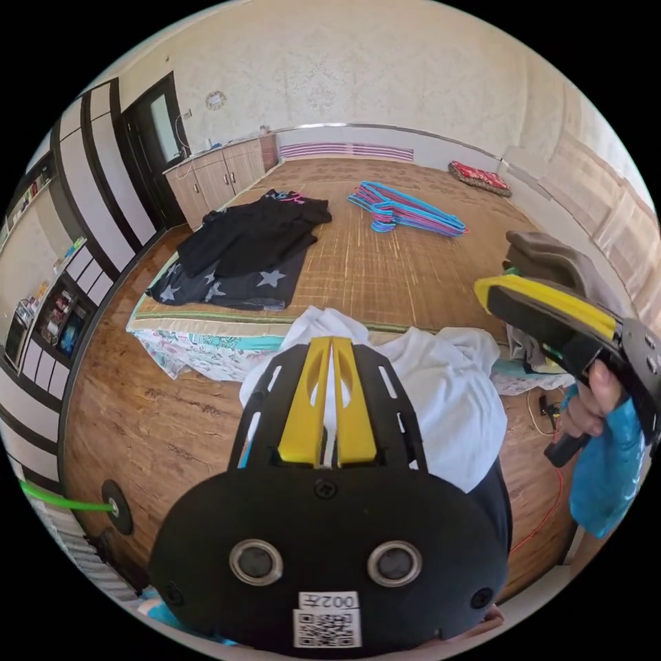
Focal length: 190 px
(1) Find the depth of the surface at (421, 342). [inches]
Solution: That's 14.2 inches.
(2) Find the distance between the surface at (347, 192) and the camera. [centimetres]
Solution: Looks like 88.5 centimetres.
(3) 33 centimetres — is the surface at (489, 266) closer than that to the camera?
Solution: No
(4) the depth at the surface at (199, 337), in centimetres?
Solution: 43.2 centimetres.
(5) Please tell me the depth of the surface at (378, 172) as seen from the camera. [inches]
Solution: Somewhere near 46.8 inches.
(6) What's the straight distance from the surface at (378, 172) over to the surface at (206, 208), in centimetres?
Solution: Roughly 189.9 centimetres in a straight line.
